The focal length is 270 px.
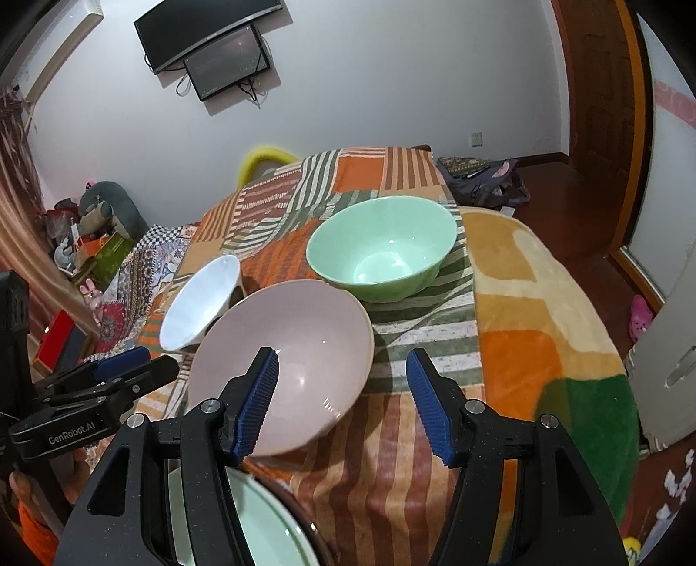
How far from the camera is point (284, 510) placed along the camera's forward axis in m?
0.132

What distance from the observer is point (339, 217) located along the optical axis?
0.296 meters

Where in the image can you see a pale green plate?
(257, 531)

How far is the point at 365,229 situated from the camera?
0.986 ft

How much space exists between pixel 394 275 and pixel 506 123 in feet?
5.766

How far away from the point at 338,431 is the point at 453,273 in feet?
0.563

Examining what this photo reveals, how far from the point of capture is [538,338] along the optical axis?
171mm

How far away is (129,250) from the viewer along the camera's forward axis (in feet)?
4.198

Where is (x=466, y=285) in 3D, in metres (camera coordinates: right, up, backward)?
(0.108, 0.003, -0.215)

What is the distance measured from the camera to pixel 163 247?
81.5 cm

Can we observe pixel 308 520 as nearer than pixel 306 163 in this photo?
Yes

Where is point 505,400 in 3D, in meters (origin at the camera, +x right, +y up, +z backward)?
(0.115, -0.078, -0.151)

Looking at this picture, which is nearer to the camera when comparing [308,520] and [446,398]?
[446,398]

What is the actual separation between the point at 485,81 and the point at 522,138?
510mm

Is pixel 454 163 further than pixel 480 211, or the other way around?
pixel 454 163

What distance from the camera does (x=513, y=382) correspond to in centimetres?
15.7

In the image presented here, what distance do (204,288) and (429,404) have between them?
342mm

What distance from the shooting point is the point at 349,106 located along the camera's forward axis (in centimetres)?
117.0
